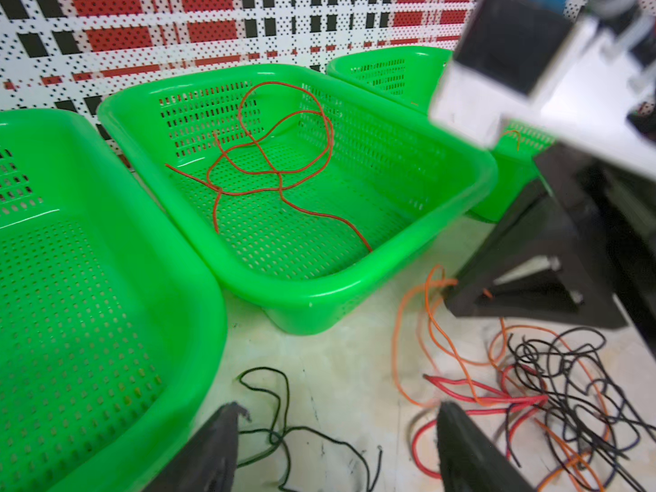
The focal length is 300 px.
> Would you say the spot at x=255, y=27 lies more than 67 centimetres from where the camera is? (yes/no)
no
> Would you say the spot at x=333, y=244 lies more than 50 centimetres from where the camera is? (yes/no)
no
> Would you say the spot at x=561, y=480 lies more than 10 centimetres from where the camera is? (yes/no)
yes
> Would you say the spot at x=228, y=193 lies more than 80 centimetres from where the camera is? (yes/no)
no
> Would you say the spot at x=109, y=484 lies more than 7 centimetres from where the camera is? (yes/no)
yes
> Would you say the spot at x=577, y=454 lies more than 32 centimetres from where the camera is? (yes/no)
no
